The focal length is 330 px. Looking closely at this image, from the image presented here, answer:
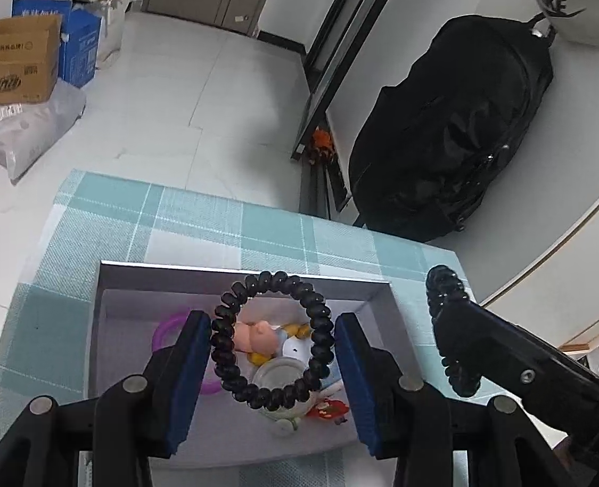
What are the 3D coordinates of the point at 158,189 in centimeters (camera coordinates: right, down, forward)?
(-12.0, -4.6, 26.0)

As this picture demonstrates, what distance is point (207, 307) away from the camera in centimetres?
18.8

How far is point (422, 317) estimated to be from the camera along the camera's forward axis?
0.985 feet

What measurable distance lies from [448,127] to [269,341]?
0.396 meters

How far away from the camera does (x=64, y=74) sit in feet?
2.511

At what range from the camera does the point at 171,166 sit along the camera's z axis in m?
0.885

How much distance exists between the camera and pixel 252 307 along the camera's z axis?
19.8 cm

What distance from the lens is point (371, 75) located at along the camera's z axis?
1027mm

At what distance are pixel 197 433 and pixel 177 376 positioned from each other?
0.111 meters

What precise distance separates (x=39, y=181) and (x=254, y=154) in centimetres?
69.0

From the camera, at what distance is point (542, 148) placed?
1.306 feet

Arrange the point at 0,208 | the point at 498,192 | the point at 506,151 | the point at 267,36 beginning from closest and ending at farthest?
1. the point at 506,151
2. the point at 498,192
3. the point at 0,208
4. the point at 267,36

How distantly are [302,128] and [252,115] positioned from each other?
0.229 meters

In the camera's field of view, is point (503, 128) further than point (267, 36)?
No

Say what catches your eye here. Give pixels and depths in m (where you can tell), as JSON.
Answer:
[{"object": "shallow grey box", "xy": [111, 304], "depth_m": 0.164}, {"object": "black spiral hair tie", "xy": [271, 340]}]

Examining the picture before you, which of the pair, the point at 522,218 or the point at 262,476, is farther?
the point at 522,218

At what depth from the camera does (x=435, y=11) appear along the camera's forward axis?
70.4 centimetres

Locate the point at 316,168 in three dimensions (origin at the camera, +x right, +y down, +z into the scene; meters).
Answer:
(0.060, -0.258, 1.107)
